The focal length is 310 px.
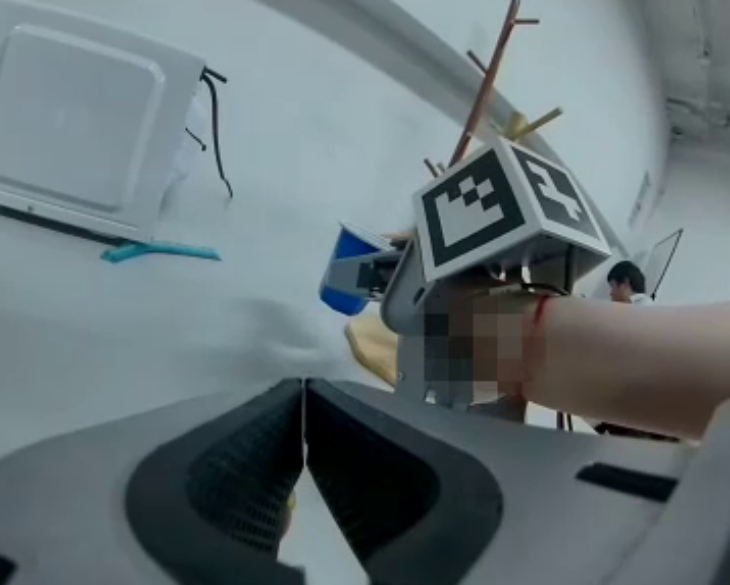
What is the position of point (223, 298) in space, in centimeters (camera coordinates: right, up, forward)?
(-16.9, -1.2, 34.7)

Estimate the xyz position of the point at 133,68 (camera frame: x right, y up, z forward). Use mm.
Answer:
(-234, 228, 205)

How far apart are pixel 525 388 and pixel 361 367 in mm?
229

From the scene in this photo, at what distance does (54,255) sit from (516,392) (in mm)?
420

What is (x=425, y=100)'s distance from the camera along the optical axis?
42.01 inches

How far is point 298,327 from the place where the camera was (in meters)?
0.38

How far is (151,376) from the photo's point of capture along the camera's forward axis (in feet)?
0.67

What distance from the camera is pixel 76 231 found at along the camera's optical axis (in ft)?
0.91

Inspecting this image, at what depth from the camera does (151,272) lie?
0.31 metres

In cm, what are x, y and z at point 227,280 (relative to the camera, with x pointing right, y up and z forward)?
(-18.3, 1.2, 38.6)

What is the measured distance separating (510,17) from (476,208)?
3.676 feet

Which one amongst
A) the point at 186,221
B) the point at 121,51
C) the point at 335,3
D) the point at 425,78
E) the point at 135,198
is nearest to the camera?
the point at 121,51

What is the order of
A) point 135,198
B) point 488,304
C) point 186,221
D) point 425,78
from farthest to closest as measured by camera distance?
point 425,78
point 186,221
point 135,198
point 488,304

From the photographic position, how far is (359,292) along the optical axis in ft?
0.77

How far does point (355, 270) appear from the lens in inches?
9.28

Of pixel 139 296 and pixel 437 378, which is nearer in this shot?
pixel 437 378

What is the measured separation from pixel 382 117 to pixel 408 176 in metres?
0.27

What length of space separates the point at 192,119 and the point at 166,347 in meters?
0.33

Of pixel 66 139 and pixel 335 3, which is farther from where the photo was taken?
pixel 335 3

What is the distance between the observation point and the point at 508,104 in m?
1.13

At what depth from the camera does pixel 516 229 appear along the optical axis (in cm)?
13.5

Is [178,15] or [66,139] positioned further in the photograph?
[178,15]

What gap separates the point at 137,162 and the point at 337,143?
2.697ft
